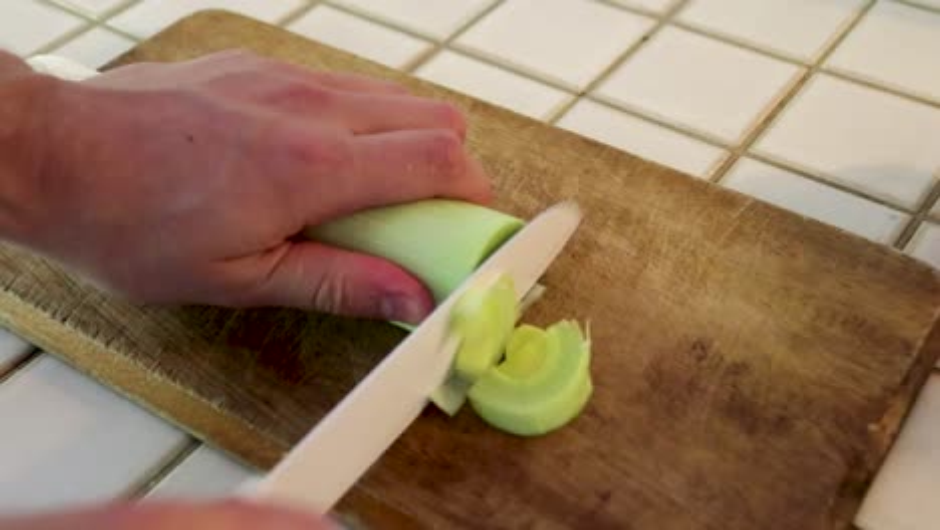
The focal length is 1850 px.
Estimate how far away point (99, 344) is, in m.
0.742
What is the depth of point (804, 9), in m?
0.943
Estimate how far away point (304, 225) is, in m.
0.714
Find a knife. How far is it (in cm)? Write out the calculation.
Position in the image: (404, 378)
Endpoints: (280, 502), (573, 201)
Span in the image = sqrt((573 - 280)^2 + (502 - 201)^2) = 420 px
Actual span: about 15.2 cm
Depth = focal length * actual span / span in the image = 1850 * 15.2 / 420 = 67.0 cm
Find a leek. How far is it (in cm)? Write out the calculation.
Position in the image: (424, 237)
Endpoints: (306, 233), (521, 227)
Span in the image = sqrt((521 - 306)^2 + (233 - 227)^2) = 215 px
Actual span: about 8.3 cm
Depth = focal length * actual span / span in the image = 1850 * 8.3 / 215 = 71.4 cm
